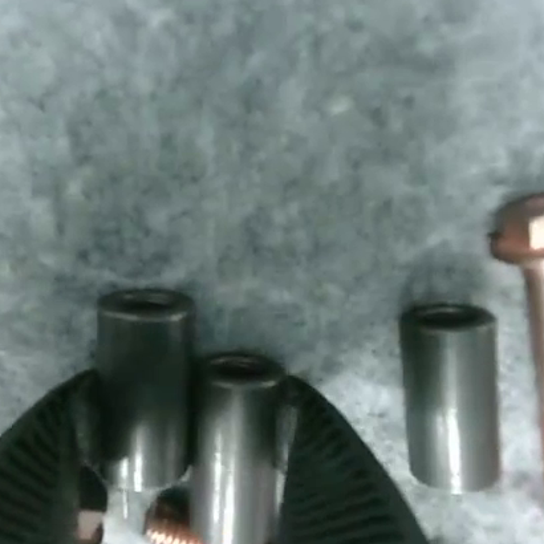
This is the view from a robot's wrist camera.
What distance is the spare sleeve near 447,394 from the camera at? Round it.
5 in
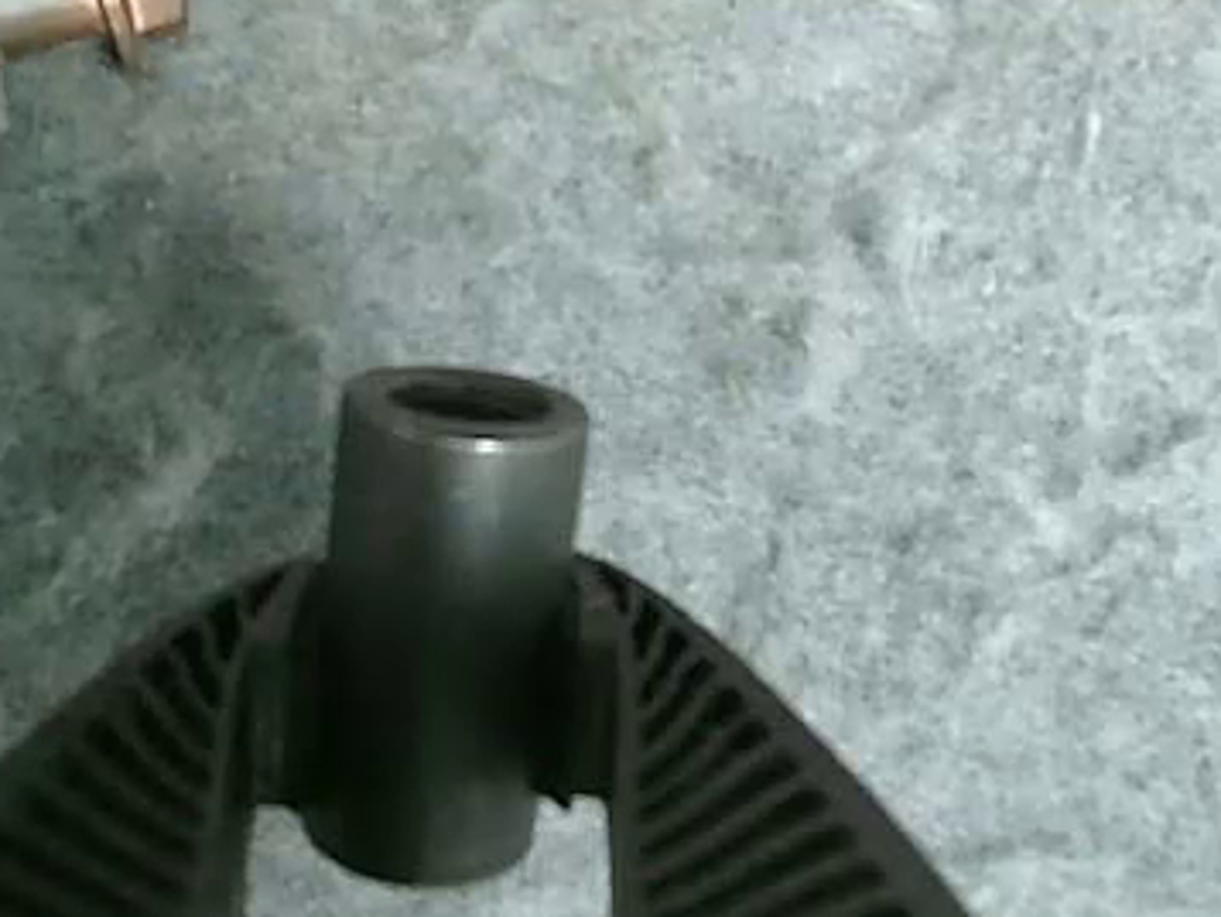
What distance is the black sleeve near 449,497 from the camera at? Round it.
4 in
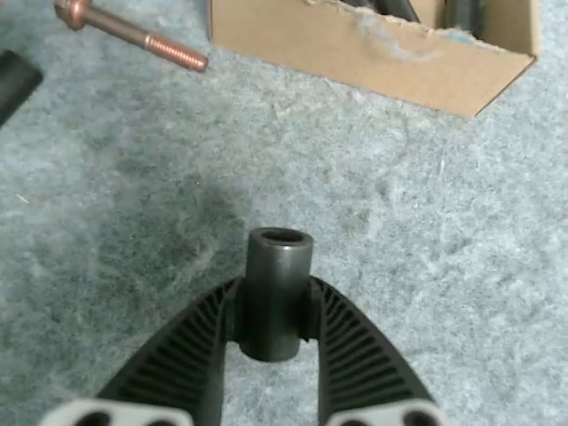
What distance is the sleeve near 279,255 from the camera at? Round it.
4 in
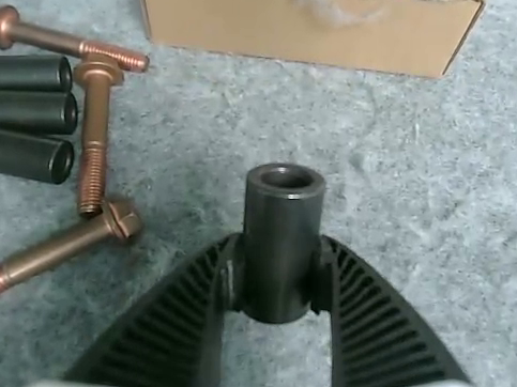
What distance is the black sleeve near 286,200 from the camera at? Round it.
4 in
